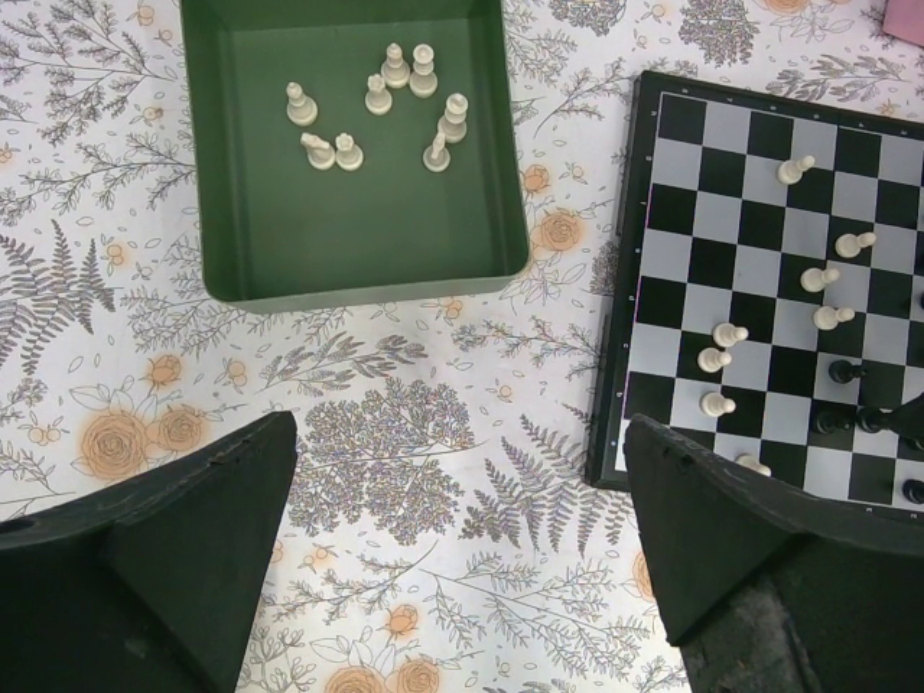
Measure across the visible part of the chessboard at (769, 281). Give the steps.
True span: about 24.7 cm
Opposite edges: (757, 457), (783, 98)
Span in pixels = sqrt((783 - 757)^2 + (457 - 98)^2) = 360 px
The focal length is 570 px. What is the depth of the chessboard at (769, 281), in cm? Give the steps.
Depth = focal length * true span / span in pixels = 570 * 24.7 / 360 = 39.1 cm
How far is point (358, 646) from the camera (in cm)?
35.8
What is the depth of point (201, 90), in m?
0.333
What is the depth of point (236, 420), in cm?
36.1
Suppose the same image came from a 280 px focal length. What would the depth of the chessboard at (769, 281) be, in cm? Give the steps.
Depth = focal length * true span / span in pixels = 280 * 24.7 / 360 = 19.2 cm
